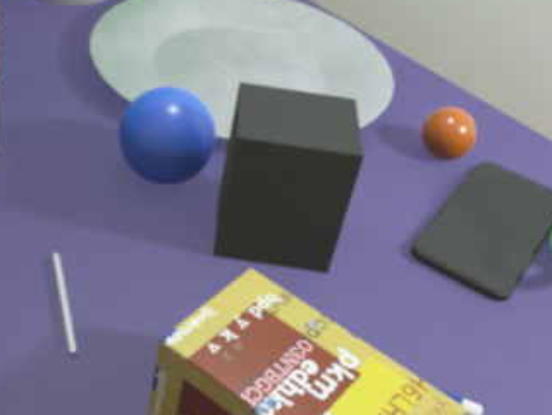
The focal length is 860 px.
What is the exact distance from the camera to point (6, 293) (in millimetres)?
489

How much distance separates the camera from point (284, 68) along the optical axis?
74.6 centimetres

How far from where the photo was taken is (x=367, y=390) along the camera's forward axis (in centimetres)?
40.6

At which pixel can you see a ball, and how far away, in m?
(167, 135), 0.551 m

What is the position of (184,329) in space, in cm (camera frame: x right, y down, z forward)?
(-4.4, 5.8, 41.2)

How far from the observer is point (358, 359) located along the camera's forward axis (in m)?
0.420

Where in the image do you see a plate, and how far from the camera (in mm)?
(236, 49), 757 mm

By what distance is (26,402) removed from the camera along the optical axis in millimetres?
435

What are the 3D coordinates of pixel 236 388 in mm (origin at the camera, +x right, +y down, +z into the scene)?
(-18, 81, 391)

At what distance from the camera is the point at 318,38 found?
78.6 centimetres

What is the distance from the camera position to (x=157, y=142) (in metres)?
0.552

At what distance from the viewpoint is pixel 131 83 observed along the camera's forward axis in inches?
26.18
